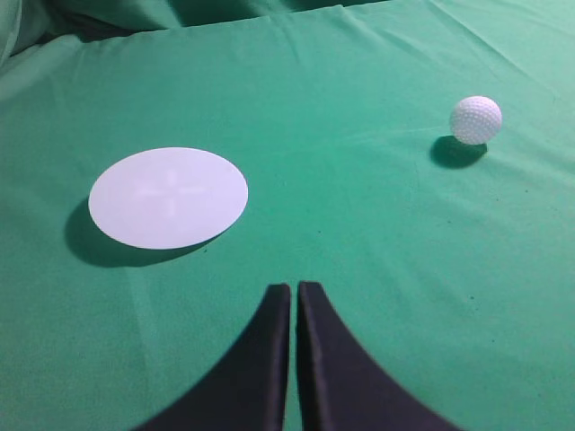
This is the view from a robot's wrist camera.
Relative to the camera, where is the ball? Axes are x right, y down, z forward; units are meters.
[0.149, -0.064, 0.351]
